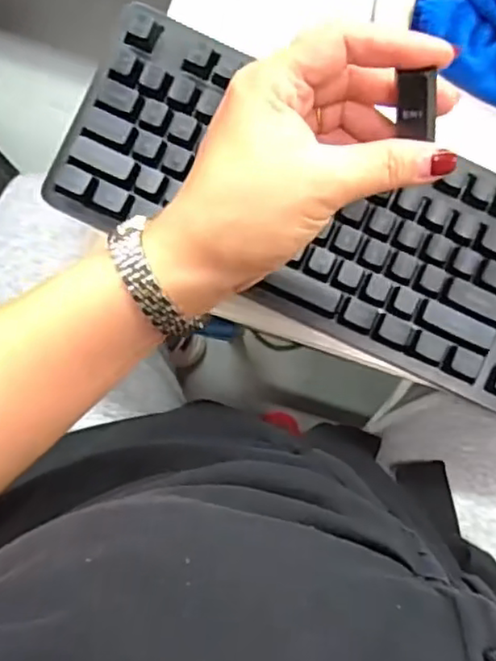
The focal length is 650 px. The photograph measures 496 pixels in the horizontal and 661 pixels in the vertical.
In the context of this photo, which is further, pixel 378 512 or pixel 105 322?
pixel 378 512

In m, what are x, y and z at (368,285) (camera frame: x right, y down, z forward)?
(0.074, -0.027, 0.392)

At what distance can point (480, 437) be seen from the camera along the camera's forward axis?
455 mm

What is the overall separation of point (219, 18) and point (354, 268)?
0.644ft

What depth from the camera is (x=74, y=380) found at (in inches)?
11.19

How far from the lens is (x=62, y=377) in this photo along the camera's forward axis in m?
0.279

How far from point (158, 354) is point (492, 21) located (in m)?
0.373

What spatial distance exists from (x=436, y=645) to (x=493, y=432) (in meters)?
0.286

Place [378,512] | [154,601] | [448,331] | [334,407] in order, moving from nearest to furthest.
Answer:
[154,601]
[378,512]
[448,331]
[334,407]

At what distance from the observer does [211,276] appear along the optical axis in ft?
0.889

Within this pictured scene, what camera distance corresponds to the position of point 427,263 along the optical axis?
1.279 ft

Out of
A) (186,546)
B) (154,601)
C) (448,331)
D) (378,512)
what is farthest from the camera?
(448,331)

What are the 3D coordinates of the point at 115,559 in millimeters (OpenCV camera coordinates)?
(-36, 64, 180)

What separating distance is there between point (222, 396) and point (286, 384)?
4.38 inches

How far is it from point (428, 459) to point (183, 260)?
0.957ft

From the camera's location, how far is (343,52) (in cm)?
26.4

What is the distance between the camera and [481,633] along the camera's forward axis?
211 millimetres

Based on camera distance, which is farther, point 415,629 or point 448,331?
point 448,331

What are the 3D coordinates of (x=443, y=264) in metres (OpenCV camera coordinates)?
(0.121, -0.040, 0.392)

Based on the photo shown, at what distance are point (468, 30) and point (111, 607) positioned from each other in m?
0.407

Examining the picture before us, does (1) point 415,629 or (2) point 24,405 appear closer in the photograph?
(1) point 415,629

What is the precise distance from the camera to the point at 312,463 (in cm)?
37.9

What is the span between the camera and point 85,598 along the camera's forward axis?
0.539 feet
